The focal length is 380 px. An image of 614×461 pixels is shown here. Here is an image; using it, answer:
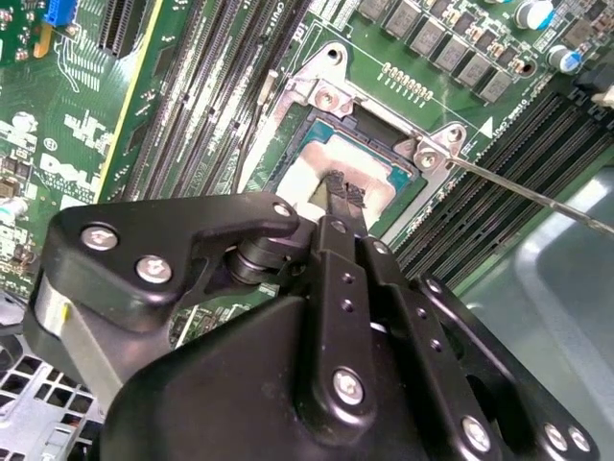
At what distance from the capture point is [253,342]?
0.228ft

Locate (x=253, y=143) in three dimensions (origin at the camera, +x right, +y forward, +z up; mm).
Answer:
(-20, 151, 34)

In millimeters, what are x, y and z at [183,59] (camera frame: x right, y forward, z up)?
(-43, 134, 60)

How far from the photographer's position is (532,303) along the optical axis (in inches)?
6.34

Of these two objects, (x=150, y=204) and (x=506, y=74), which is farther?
(x=506, y=74)

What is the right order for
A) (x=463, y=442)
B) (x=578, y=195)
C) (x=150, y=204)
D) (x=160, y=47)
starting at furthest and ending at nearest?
(x=578, y=195) → (x=160, y=47) → (x=150, y=204) → (x=463, y=442)

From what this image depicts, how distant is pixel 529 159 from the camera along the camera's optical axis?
0.494 ft

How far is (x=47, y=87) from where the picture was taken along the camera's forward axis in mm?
142

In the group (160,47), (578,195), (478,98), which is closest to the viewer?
(160,47)

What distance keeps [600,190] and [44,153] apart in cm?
23.3

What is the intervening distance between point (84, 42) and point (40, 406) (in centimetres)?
21.5

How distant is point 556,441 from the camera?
77 mm

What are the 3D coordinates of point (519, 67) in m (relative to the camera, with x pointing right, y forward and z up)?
(0.076, 0.133, 0.057)

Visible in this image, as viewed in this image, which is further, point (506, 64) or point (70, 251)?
point (506, 64)

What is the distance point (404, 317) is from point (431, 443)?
0.029 metres

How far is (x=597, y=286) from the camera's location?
14.2cm

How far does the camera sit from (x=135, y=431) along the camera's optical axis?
1.89 inches

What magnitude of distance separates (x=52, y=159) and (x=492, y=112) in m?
0.179

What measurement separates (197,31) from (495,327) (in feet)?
0.564

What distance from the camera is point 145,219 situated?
0.081 metres

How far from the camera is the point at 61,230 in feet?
0.220

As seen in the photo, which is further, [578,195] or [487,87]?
[578,195]

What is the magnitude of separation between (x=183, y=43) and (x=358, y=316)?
110 millimetres
